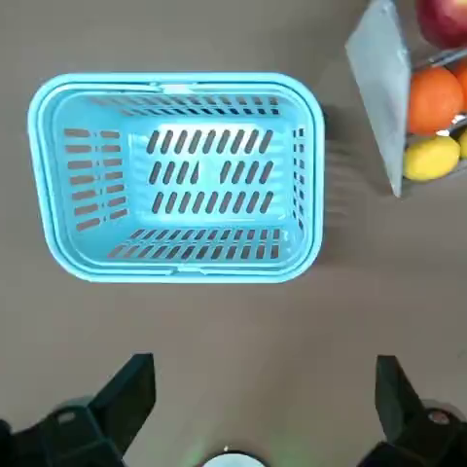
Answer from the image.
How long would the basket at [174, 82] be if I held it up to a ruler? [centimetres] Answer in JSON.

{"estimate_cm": 39.7}

